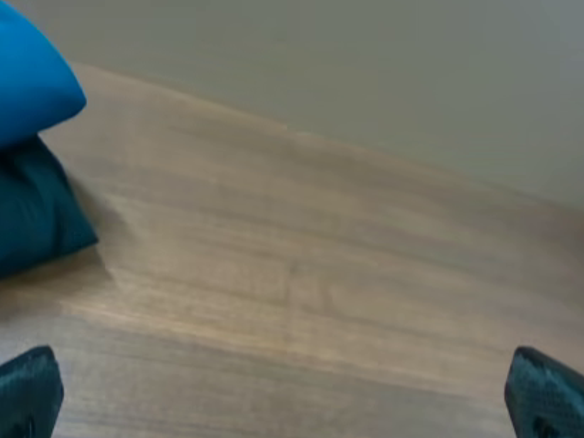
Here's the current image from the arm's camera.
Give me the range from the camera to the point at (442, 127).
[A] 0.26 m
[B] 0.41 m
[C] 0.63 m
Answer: [C]
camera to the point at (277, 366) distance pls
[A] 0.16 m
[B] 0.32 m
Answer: [B]
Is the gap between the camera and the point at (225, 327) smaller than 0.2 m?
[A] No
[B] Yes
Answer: [A]
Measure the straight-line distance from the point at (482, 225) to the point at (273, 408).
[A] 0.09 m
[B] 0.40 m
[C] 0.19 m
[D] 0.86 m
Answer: [B]
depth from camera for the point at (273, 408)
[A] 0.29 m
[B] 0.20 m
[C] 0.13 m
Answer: [A]
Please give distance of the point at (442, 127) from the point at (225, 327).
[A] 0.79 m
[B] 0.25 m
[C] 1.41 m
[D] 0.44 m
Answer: [D]
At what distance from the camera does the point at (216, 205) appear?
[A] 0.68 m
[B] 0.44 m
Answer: [B]
